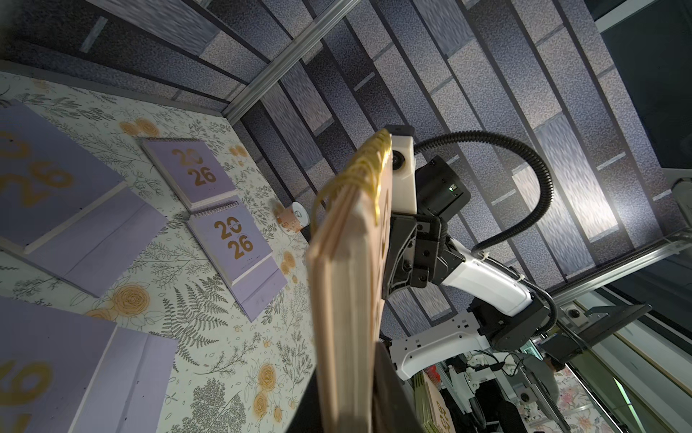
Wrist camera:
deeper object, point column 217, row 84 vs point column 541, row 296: Point column 217, row 84.
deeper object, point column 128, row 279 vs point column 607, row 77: Point column 607, row 77.
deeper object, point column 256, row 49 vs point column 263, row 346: Point column 256, row 49.
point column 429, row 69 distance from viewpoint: 69 cm.
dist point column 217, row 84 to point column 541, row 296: 88 cm.
